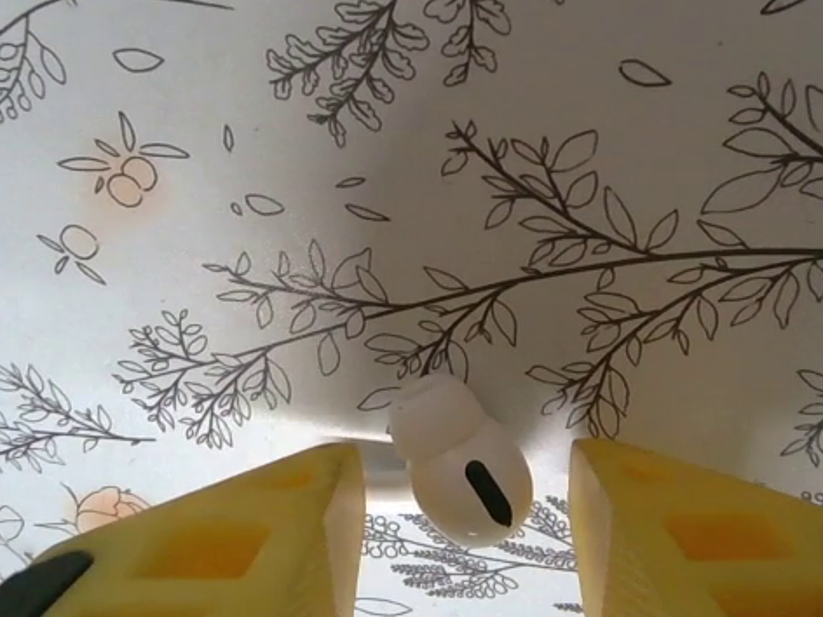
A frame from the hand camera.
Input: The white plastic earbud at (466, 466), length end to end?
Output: 2.3 centimeters
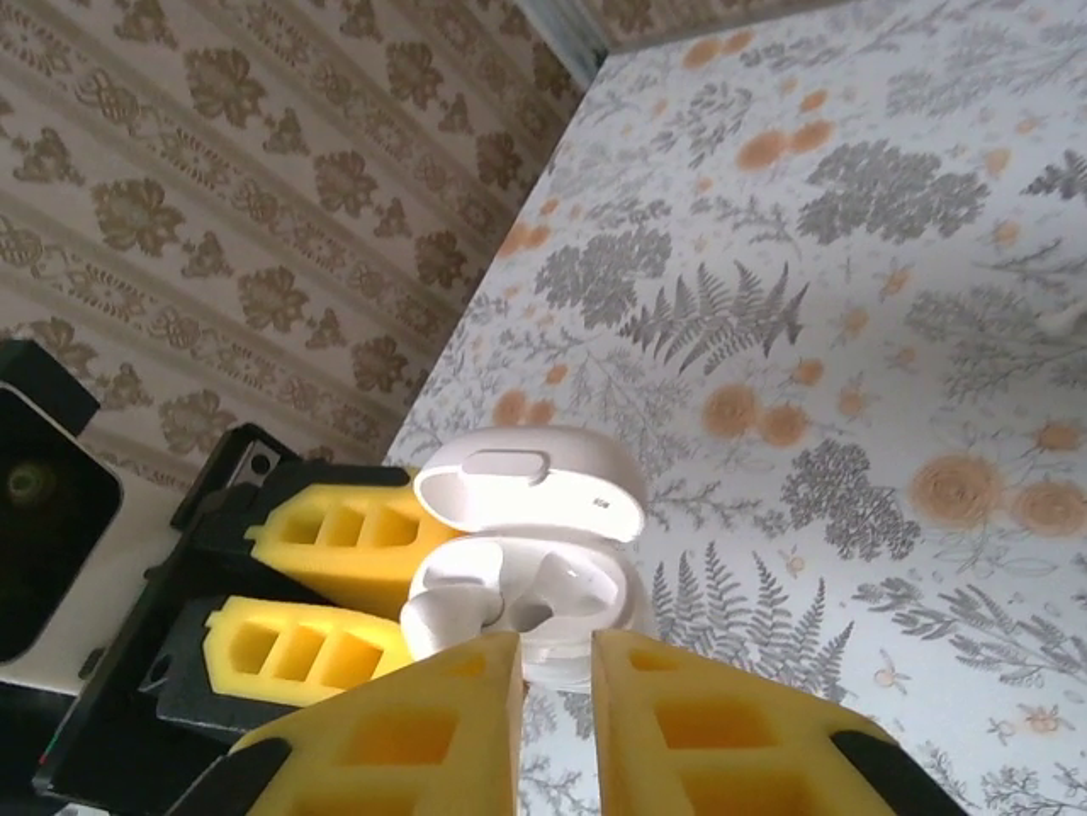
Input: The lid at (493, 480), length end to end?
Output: 4.2 centimeters
